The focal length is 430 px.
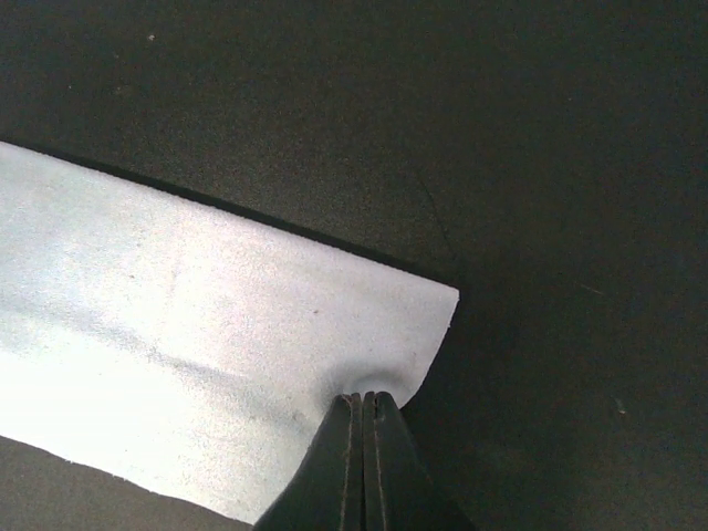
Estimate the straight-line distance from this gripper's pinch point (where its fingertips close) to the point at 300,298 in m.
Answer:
0.03

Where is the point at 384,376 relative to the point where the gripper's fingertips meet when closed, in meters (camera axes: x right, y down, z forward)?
(0.005, -0.009, 0.000)

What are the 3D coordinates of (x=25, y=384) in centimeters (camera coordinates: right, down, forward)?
(-8.1, 2.9, 10.6)

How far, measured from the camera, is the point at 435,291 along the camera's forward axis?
0.308ft

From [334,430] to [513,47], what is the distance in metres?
0.09

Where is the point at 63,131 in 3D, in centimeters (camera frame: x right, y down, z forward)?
(-6.9, -3.3, 10.3)

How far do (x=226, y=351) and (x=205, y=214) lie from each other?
32mm

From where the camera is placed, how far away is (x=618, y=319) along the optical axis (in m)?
0.09

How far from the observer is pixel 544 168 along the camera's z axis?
9.1 cm

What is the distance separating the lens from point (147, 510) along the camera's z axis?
105 mm

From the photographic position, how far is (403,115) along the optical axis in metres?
0.09

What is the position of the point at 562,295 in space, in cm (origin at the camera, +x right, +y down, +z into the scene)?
(4.5, 0.6, 9.2)

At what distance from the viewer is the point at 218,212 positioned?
0.10 meters

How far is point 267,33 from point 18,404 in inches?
4.28

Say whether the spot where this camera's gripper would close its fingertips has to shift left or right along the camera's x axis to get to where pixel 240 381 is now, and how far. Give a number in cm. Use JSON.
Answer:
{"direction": "left", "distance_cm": 2.8}

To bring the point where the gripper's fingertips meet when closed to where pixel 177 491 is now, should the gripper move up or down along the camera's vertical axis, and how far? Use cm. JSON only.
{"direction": "down", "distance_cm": 2.1}

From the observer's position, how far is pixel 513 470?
0.310ft

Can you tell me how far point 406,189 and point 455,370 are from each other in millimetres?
41

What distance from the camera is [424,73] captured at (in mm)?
93

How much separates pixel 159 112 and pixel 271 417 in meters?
0.07

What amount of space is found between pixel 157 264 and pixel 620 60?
11.0 cm

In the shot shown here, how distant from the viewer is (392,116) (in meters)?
0.09
